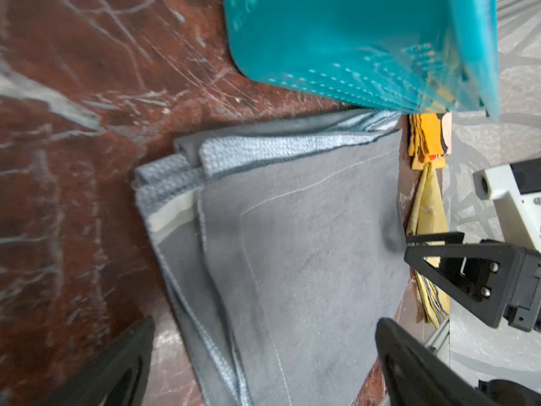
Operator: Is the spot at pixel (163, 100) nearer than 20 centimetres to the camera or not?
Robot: Yes
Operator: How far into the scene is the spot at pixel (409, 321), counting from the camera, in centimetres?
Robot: 37.5 centimetres
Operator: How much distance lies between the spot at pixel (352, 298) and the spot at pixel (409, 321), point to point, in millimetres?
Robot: 252 millimetres
